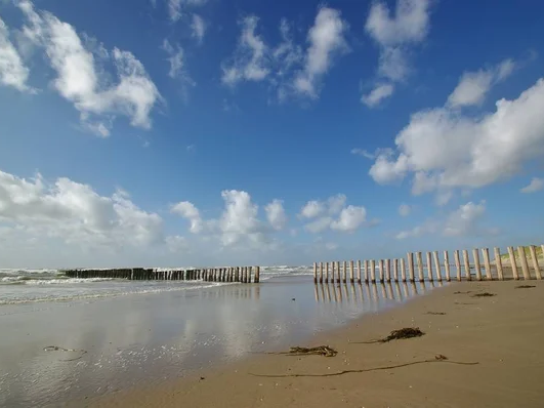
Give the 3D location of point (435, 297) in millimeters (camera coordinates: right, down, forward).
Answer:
(7006, 4024, 13451)

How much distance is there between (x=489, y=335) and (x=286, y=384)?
14.7 feet

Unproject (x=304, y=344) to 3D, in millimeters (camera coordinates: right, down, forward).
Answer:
(701, 2988, 6772)

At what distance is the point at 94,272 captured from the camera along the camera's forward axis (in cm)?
5419

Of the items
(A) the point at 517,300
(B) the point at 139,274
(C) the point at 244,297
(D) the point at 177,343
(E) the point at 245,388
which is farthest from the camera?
(B) the point at 139,274

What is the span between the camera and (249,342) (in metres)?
7.26

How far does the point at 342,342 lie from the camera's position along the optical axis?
6.73 meters

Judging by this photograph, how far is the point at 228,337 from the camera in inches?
309

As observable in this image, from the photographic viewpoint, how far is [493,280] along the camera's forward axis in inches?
768

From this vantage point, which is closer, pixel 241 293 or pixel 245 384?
pixel 245 384

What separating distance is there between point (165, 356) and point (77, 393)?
1.84 metres

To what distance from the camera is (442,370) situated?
4512 millimetres

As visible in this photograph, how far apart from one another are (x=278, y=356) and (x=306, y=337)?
61.9 inches

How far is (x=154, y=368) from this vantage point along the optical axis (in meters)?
5.68

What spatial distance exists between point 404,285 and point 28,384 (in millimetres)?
20894

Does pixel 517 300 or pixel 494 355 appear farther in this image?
pixel 517 300

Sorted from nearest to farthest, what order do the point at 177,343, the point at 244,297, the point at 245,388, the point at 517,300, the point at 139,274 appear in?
the point at 245,388
the point at 177,343
the point at 517,300
the point at 244,297
the point at 139,274

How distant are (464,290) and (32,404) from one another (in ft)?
54.8

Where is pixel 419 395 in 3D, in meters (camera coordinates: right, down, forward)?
(1.75, 2.27, 3.75)

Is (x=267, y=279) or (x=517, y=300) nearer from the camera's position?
(x=517, y=300)

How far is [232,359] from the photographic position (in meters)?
6.05

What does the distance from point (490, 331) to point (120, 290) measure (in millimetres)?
25351

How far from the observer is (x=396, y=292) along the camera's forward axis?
17026mm
